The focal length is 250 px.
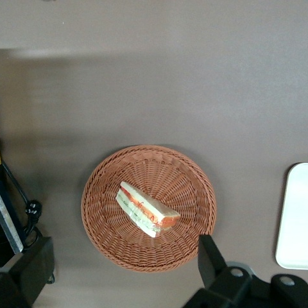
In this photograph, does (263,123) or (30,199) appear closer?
(263,123)

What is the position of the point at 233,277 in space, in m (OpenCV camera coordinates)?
(0.034, 0.052, 0.104)

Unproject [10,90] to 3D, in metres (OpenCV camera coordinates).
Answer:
(-0.321, -0.143, 0.561)

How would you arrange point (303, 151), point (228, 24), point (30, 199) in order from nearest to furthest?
1. point (228, 24)
2. point (303, 151)
3. point (30, 199)

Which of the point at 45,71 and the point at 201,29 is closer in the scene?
the point at 201,29

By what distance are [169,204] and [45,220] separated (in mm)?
313

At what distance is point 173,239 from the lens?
1.917 feet

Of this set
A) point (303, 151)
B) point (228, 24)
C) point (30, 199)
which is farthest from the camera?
point (30, 199)

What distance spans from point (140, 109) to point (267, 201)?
0.363 m

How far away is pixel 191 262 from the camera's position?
0.613m

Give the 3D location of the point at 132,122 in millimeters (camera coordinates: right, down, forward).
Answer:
(-49, -71, 558)

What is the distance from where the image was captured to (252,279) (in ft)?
0.336

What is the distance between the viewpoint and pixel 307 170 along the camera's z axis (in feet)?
1.812

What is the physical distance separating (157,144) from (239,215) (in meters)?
0.259

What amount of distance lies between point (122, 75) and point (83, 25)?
0.423 feet

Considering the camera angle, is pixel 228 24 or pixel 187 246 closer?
pixel 228 24

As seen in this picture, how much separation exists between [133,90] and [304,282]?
1.632 feet

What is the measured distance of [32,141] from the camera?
0.580 m

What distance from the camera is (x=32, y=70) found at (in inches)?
21.64

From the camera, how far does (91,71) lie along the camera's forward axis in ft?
1.782

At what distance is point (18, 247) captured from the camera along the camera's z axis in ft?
1.808

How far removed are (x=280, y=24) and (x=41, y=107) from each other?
538 mm

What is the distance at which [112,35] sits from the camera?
0.526 metres
